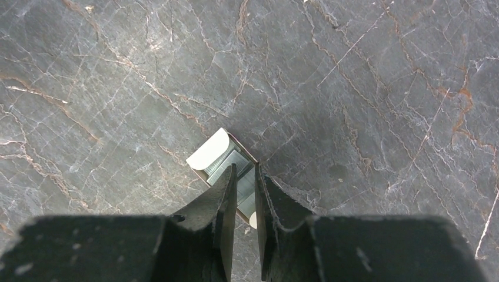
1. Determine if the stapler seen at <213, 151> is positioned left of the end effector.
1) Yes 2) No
1) Yes
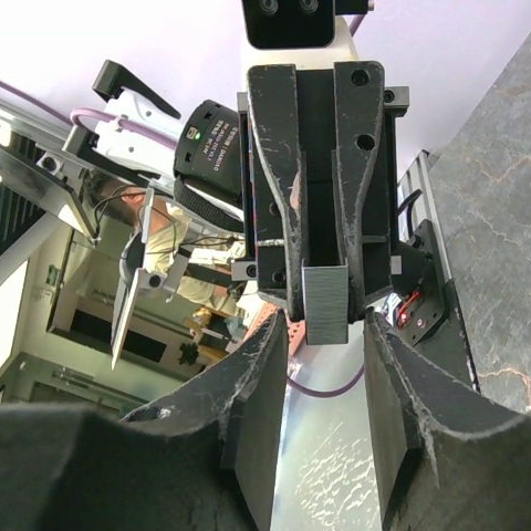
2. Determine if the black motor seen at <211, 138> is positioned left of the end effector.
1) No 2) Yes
2) Yes
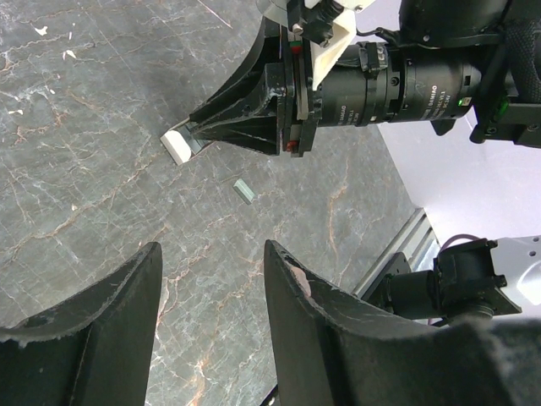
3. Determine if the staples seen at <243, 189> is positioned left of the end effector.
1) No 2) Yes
1) No
